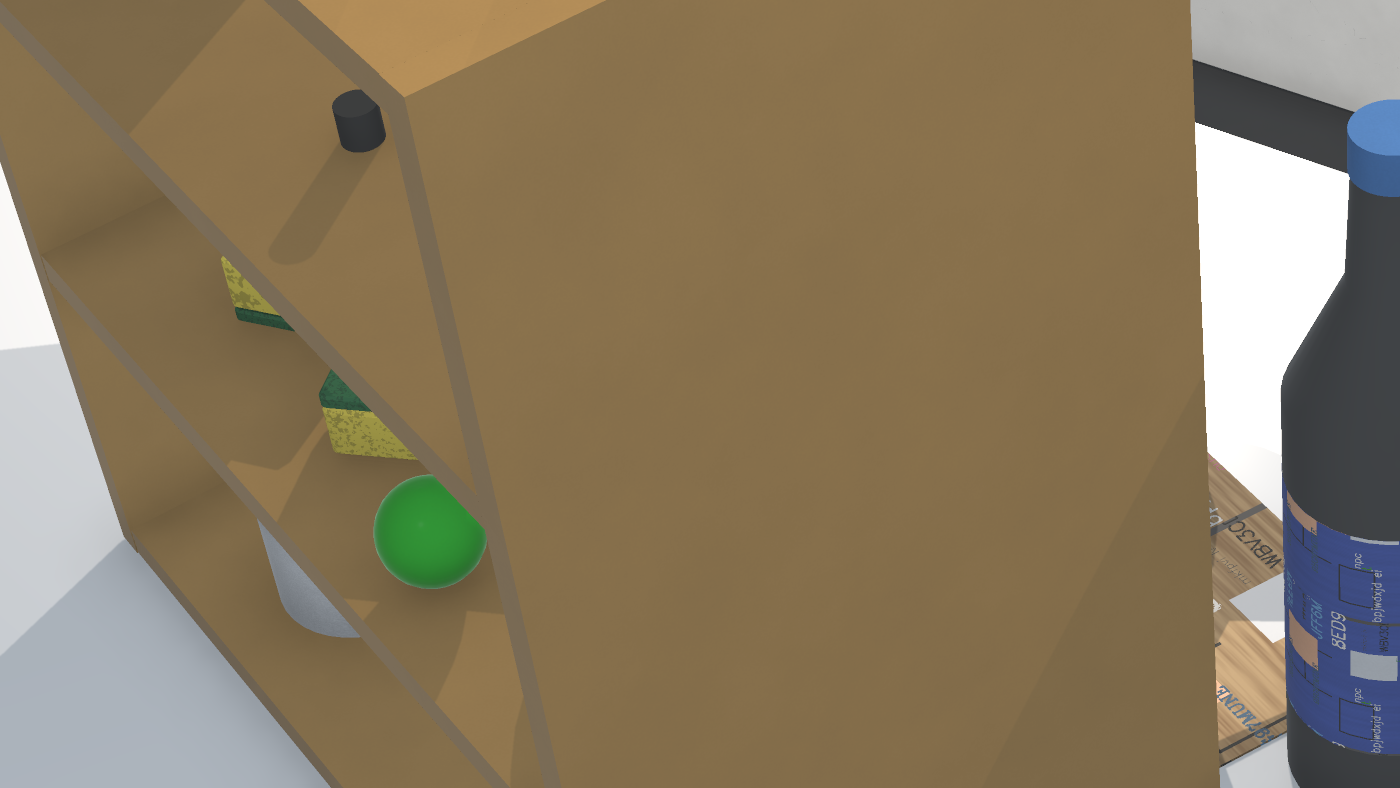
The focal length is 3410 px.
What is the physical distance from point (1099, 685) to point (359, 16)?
417 mm

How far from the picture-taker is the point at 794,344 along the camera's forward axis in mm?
1022

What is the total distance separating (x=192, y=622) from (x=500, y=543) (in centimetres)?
47.4

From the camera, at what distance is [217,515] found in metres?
1.47

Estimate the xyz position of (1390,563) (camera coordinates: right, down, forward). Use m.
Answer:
(0.240, 0.059, 1.188)

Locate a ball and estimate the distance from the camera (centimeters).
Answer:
[427, 535], 117.1 centimeters

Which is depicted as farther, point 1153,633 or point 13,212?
point 13,212

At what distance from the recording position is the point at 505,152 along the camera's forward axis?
0.92 metres

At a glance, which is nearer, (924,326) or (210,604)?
(924,326)

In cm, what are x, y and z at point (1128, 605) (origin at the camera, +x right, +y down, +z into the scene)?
(14.9, 7.3, 118.6)

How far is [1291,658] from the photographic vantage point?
1.26 meters

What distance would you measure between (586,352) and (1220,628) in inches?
18.57

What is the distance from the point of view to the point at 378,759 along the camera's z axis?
4.437ft

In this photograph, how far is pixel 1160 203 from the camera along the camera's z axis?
3.557ft

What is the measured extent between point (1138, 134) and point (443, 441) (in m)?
0.24

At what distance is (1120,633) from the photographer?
3.911ft

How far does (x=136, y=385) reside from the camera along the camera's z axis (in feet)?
4.70

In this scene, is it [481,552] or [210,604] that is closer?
[481,552]
